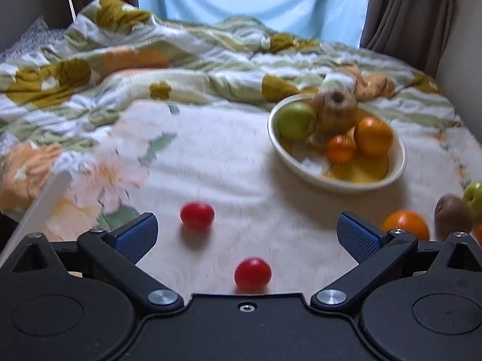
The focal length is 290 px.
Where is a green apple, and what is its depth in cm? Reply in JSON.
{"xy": [296, 118], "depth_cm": 36.8}
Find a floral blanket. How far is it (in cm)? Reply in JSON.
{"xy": [151, 110], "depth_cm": 43.9}
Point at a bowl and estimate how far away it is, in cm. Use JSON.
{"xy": [396, 154], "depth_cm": 36.2}
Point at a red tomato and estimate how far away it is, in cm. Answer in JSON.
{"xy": [254, 272], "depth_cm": 22.9}
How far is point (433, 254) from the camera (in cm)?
8.0
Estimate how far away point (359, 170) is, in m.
0.36
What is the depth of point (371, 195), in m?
0.33
